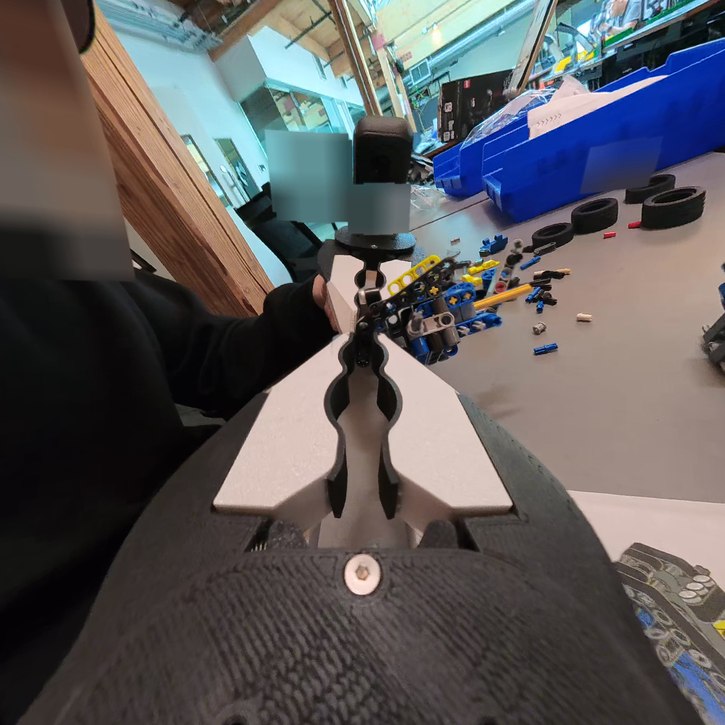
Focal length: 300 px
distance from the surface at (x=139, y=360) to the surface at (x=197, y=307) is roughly 0.136 meters
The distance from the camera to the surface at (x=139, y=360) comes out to 0.313 meters.
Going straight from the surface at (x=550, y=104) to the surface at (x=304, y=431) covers 0.670 meters.
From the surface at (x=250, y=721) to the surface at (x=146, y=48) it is 5.086 meters.
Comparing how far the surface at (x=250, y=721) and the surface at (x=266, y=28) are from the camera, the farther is the surface at (x=266, y=28).
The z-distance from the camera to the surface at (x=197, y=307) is 0.426 meters.
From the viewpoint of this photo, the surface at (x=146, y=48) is 3.174 meters away.
